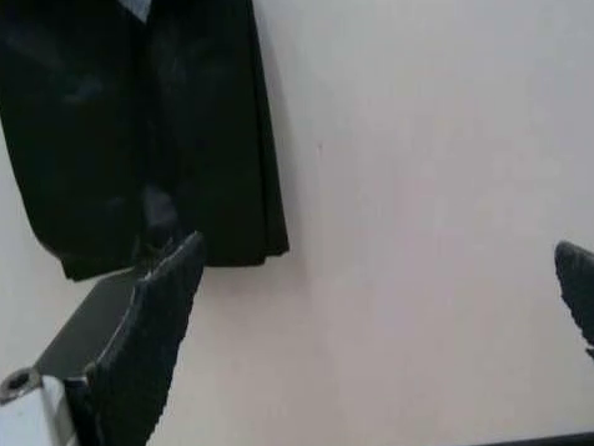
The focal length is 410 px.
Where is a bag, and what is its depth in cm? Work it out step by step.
Position in the image: (136, 121)
Opposite edges: (1, 122), (263, 84)
Apparent size = sqrt((263 - 1)^2 + (122 - 84)^2) = 265 px
True size: about 28.9 cm
Depth = focal length * true size / apparent size = 410 * 28.9 / 265 = 44.7 cm
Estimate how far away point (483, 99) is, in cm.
51.6
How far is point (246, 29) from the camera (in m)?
0.43
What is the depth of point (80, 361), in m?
0.07
